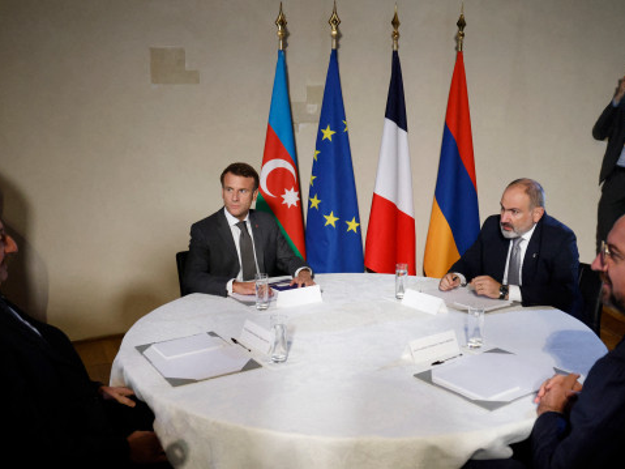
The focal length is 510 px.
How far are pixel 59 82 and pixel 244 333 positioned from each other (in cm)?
268

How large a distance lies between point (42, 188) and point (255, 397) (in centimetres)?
286

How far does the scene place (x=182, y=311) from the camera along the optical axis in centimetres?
210

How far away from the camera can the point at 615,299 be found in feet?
4.49

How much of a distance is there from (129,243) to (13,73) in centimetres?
136

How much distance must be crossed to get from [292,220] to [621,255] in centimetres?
270

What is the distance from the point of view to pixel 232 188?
8.95 ft

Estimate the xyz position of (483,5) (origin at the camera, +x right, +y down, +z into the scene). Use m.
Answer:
(1.46, -1.95, 4.39)

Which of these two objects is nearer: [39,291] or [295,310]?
[295,310]

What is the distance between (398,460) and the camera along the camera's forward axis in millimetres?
1203

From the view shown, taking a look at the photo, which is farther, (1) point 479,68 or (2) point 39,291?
(1) point 479,68

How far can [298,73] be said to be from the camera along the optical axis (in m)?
4.07

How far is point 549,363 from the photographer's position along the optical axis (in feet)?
5.18

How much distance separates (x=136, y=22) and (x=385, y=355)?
10.1 ft

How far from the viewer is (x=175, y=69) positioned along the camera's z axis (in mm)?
3730

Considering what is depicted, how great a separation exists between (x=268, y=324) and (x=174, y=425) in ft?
2.10

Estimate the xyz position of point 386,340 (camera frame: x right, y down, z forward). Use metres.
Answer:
(0.26, 0.36, 1.77)

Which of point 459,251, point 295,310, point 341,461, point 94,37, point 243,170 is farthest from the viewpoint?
point 459,251

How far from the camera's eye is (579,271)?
8.15 ft

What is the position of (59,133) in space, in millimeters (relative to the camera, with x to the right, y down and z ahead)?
(-1746, -693, 3528)

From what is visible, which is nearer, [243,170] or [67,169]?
[243,170]

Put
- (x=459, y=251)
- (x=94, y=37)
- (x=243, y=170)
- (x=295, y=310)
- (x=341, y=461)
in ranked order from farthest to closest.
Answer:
(x=459, y=251) > (x=94, y=37) > (x=243, y=170) > (x=295, y=310) > (x=341, y=461)

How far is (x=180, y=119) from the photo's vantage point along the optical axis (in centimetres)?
381
